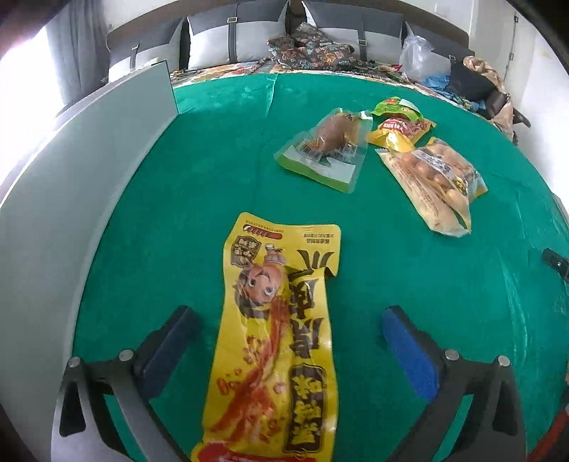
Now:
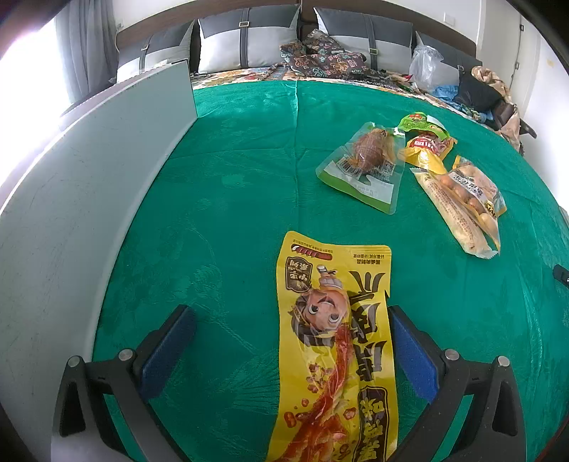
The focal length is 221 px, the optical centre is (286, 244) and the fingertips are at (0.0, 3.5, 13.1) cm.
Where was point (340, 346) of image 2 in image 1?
[275, 319]
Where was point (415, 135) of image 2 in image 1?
[386, 118]
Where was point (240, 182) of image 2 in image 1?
[208, 170]
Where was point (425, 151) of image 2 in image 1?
[394, 133]
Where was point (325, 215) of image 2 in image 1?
[281, 197]
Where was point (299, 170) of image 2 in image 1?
[261, 156]
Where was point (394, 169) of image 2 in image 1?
[357, 150]
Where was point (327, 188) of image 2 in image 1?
[285, 171]
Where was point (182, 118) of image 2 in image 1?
[162, 115]
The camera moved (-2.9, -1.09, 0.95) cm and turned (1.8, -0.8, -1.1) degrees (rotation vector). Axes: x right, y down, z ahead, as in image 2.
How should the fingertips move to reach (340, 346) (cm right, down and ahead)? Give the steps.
Same point in image 1: (275, 319)
Lens distortion: too large to triangulate
Estimated depth ~ 9.2 cm
Right of the camera ~ 2.5 cm
Down from the camera ~ 4.7 cm
From the fingertips = (right, down, depth) - fingertips = (2.5, 4.7, 9.2) - (0.0, 3.5, 13.1) = (2.5, 1.2, -3.9) cm
Between the fingers? maybe
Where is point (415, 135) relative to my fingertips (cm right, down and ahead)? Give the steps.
Same point in image 1: (386, 118)
Lens distortion: too large to triangulate
Estimated depth ~ 22.8 cm
Right of the camera ~ 16.9 cm
Down from the camera ~ -14.3 cm
From the fingertips = (right, down, depth) - fingertips = (16.9, -14.3, 22.8) - (0.0, 3.5, 13.1) = (16.9, -17.8, 9.7) cm
Between the fingers? no
